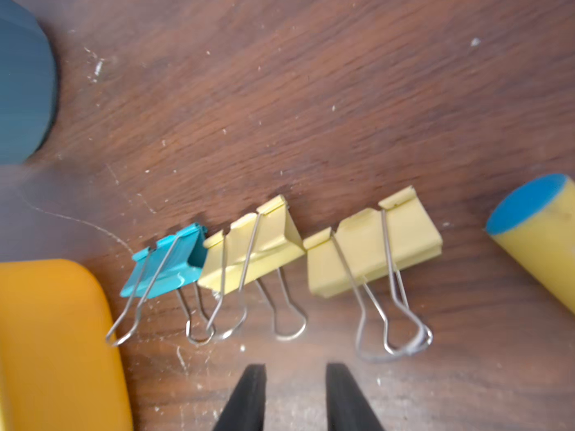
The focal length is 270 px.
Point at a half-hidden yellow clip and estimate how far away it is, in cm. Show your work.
Position in the image: (383, 240)
Edges: (351, 216), (420, 351)
Size in the image = sqrt((420 - 351)^2 + (351 - 216)^2) = 152 px
True size ≈ 5.9 cm
Depth = focal length * true size / size in the image = 270 * 5.9 / 152 = 10.5 cm
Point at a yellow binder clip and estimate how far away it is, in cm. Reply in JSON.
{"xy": [261, 245], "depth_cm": 12.3}
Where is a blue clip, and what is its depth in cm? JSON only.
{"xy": [182, 270], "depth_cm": 13.6}
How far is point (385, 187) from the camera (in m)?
0.12
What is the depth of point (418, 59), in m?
0.11
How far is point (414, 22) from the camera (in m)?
0.11
